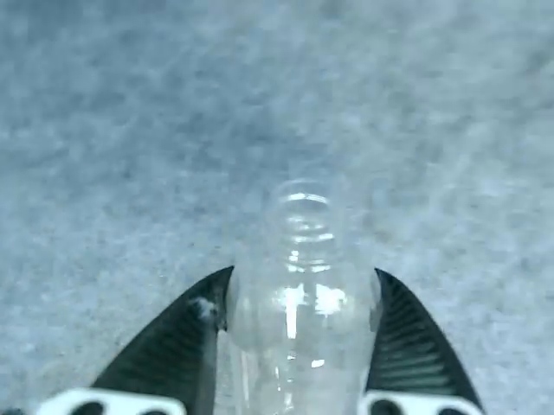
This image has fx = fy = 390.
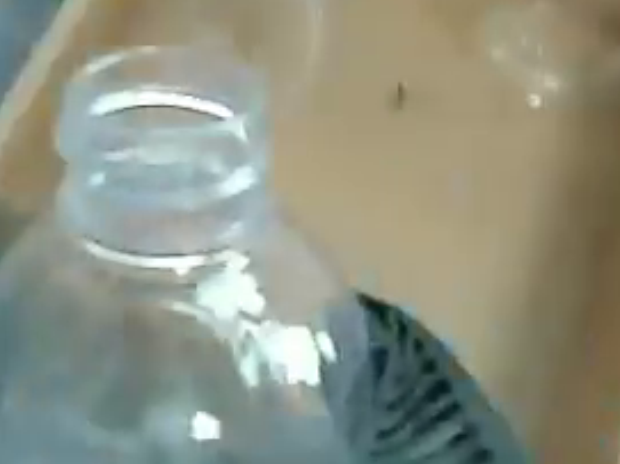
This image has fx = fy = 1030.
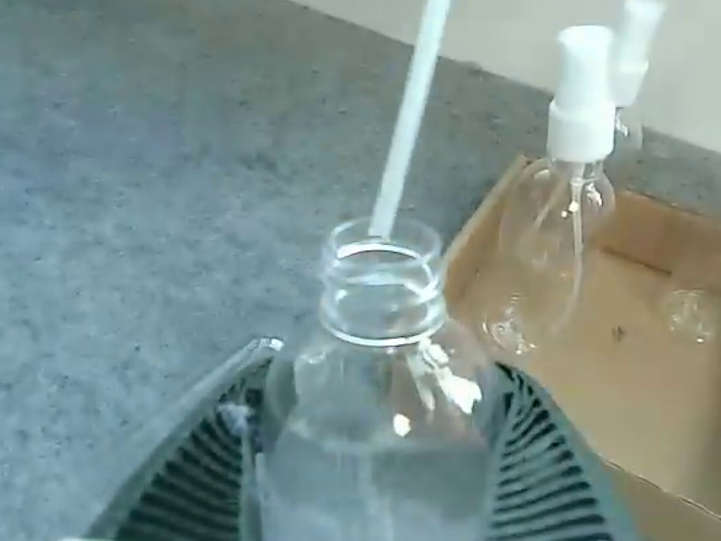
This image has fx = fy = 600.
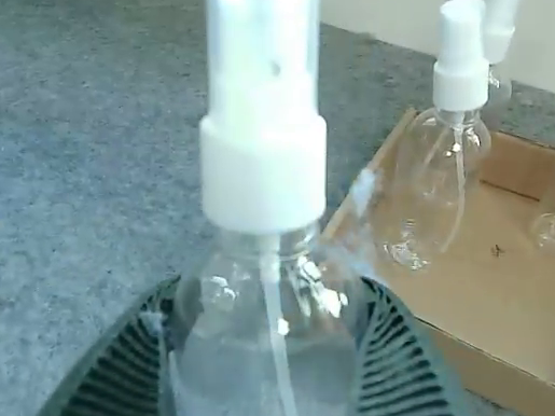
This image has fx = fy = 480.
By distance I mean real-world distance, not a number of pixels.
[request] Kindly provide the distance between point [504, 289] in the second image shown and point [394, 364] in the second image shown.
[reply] 6.9 inches
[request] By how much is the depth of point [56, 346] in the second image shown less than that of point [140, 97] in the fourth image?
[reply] 12.1 inches
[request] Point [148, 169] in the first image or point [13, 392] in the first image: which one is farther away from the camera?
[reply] point [13, 392] in the first image
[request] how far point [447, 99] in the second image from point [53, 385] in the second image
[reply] 8.4 inches
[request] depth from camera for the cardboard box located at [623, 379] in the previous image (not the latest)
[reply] 10.7 inches
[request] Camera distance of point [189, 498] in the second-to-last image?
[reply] 3.3 inches
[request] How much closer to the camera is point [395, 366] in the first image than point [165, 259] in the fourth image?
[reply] 8.1 inches
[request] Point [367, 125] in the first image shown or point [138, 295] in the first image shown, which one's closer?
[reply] point [367, 125] in the first image shown
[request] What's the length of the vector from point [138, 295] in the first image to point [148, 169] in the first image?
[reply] 2.0 inches
